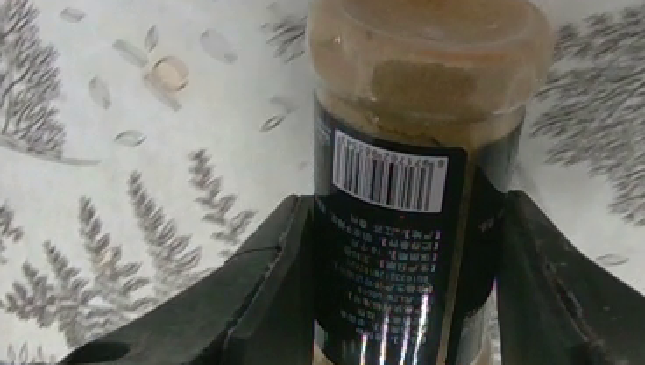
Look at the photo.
- Which one is more distant from the lens: the point at [609, 229] or the point at [28, 314]? Tell me briefly.
- Probably the point at [28, 314].
- How far does the point at [195, 62] sit from the point at [69, 44]? (in centimeters) Tell me briefly.
- Best guess: 3.0 cm.
- How much distance separates the camera from the point at [330, 346]? (in centimeters) Tell me briefly.
- It's roughly 13.9 cm from the lens.
- At what distance from the camera does the point at [195, 62] appear? (in centimeters) Tell me briefly.
- It's roughly 16.5 cm from the lens.
